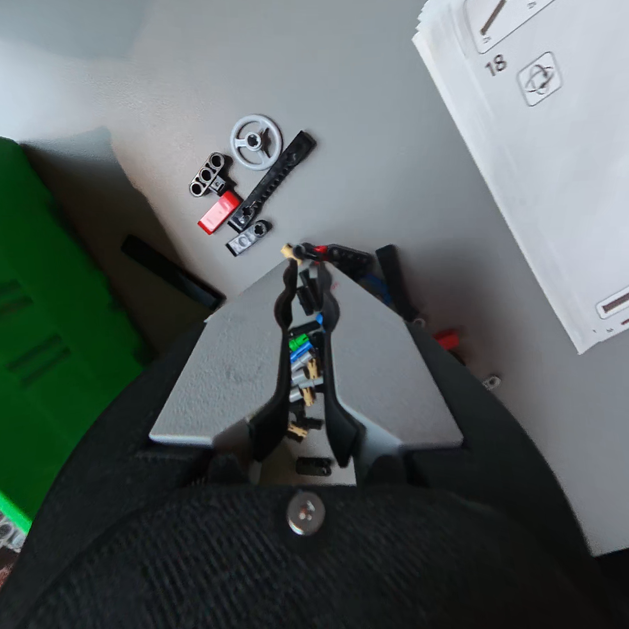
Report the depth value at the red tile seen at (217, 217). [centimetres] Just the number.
14.8

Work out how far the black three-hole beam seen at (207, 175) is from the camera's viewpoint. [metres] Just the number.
0.143

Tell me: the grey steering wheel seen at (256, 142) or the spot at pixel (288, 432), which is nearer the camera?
grey steering wheel seen at (256, 142)

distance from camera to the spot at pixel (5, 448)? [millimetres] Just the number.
89

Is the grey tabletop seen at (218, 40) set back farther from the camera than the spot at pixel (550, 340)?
no

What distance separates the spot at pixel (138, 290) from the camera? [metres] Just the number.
0.168

